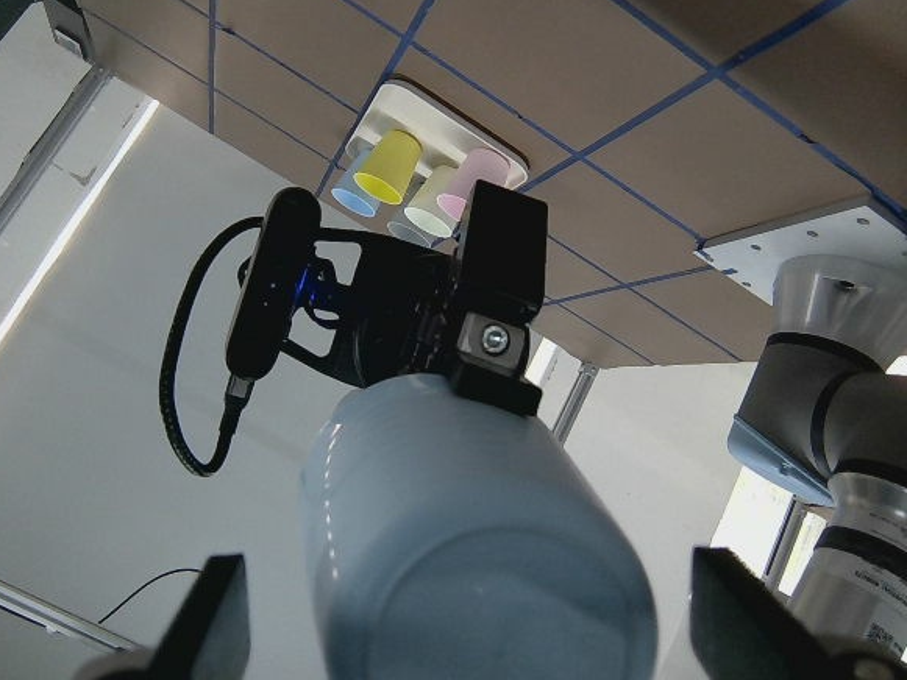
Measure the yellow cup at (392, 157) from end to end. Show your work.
True span ≈ 10.1 cm
Opposite edges: (373, 197), (405, 132)
Apparent span = √((405 - 373)² + (197 - 132)²) = 72 px
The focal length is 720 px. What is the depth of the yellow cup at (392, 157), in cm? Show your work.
Depth = focal length × true span / apparent span = 720 × 10.1 / 72 = 101.0 cm
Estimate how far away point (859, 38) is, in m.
0.517
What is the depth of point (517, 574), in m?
0.120
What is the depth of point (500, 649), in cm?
12.0
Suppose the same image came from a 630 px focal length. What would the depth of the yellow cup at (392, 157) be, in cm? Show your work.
Depth = focal length × true span / apparent span = 630 × 10.1 / 72 = 88.4 cm
